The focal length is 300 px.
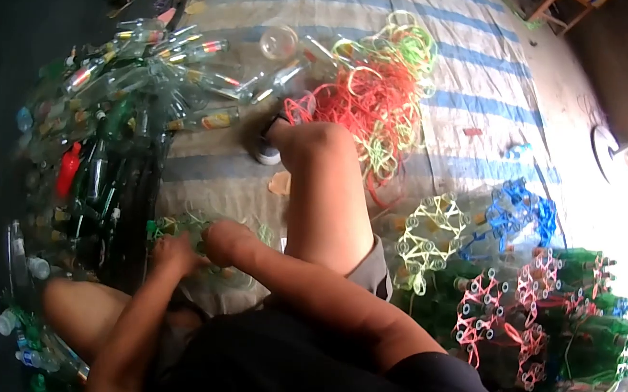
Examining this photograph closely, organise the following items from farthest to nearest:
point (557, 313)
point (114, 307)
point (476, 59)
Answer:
1. point (476, 59)
2. point (557, 313)
3. point (114, 307)

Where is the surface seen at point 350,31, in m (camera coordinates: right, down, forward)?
(0.135, -0.691, 1.091)

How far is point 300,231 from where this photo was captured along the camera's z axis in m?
0.471

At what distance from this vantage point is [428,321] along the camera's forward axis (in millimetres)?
709

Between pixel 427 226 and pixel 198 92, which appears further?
pixel 198 92

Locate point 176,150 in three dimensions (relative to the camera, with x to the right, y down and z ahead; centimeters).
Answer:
(-47.7, -16.2, 93.4)

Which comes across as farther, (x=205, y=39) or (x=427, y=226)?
(x=205, y=39)

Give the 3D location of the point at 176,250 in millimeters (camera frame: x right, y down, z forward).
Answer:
(-278, 104, 537)

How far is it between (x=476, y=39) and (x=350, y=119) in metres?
0.927

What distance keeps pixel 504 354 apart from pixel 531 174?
0.758 m

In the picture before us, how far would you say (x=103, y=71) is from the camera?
0.822 metres

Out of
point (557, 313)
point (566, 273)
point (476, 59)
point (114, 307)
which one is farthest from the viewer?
point (476, 59)

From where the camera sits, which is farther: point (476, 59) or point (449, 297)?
point (476, 59)

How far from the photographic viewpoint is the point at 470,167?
98.5 cm

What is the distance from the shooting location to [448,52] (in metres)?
1.114

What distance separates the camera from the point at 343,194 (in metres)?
0.442

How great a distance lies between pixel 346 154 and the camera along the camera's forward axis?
447 mm

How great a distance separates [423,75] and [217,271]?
1.018 m

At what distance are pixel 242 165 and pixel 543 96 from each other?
4.867 feet

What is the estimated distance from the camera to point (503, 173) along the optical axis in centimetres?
99.2

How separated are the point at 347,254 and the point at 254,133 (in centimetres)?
64.2

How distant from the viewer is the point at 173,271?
482mm

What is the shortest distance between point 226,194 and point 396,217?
0.522 m
